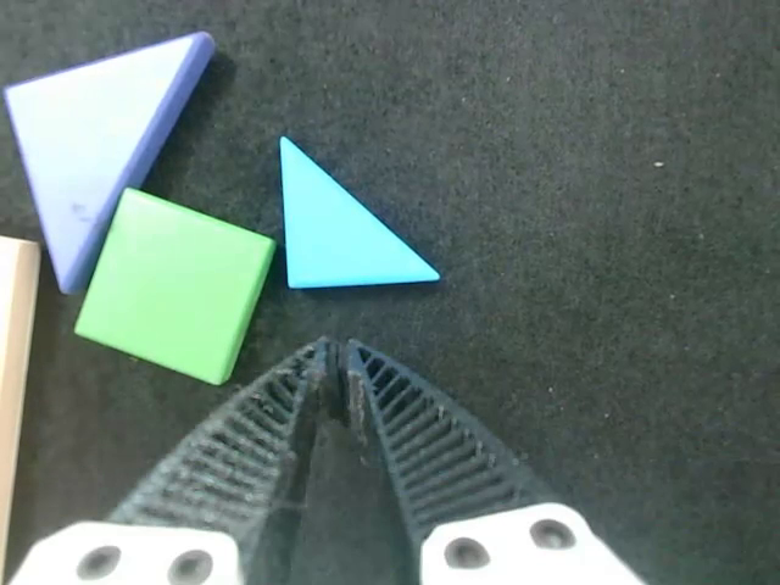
1.5cm wide hole, the green square at (177, 287) pass or not
(a) No
(b) Yes
Answer:
a
How far is the purple triangle at (104, 116) from the green square at (177, 287)?
(a) 14cm
(b) 8cm
(c) 2cm
(d) 4cm
Answer:
d
Estimate depth: the green square at (177, 287).
(a) 9cm
(b) 13cm
(c) 19cm
(d) 6cm
Answer:
b
Distance of the light blue triangle at (335, 238) from the lens?
(a) 7cm
(b) 13cm
(c) 4cm
Answer:
b
